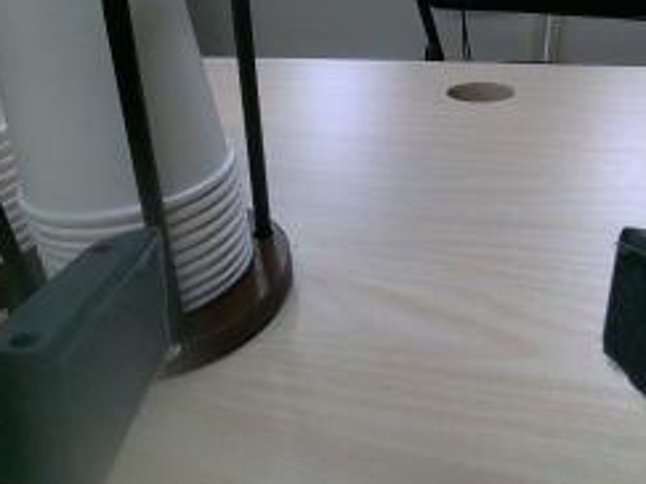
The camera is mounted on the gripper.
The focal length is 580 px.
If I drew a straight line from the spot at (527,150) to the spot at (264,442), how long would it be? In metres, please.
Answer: 0.234
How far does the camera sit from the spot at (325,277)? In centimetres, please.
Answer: 23.3
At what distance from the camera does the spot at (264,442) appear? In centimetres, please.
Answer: 16.6
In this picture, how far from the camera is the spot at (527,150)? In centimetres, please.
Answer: 32.4
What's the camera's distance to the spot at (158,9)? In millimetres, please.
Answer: 163
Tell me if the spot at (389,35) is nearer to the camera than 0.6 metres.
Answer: No.
